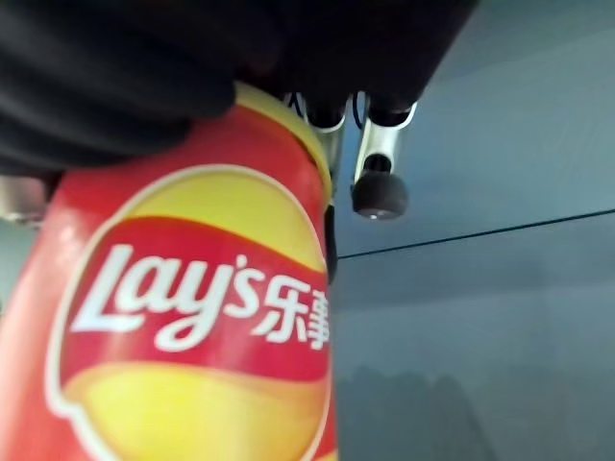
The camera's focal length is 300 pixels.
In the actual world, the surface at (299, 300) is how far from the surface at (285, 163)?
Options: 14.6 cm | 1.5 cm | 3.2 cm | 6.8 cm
3.2 cm
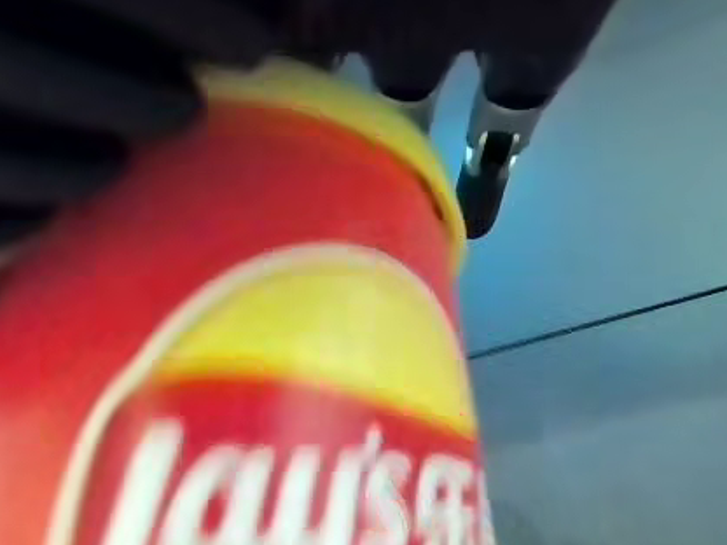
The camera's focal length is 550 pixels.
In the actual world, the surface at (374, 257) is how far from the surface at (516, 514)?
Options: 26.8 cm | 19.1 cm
19.1 cm
